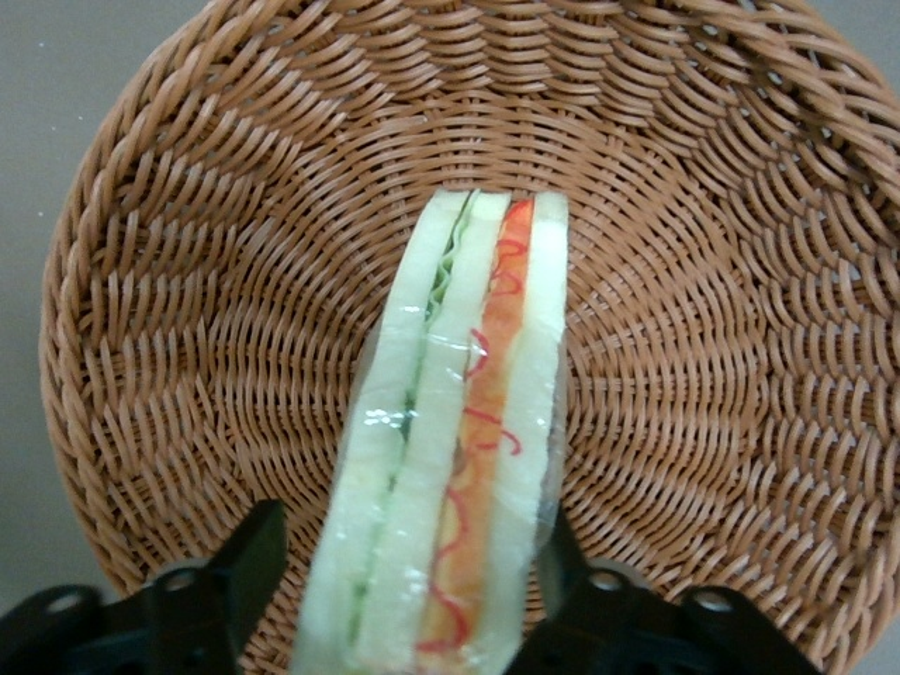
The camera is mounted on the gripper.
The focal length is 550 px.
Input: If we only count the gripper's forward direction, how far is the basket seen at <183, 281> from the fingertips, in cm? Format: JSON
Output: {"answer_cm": 5.4}
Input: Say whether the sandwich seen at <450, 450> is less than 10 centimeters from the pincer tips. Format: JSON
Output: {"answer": true}
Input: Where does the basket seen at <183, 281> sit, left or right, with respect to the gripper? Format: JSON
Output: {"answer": "left"}
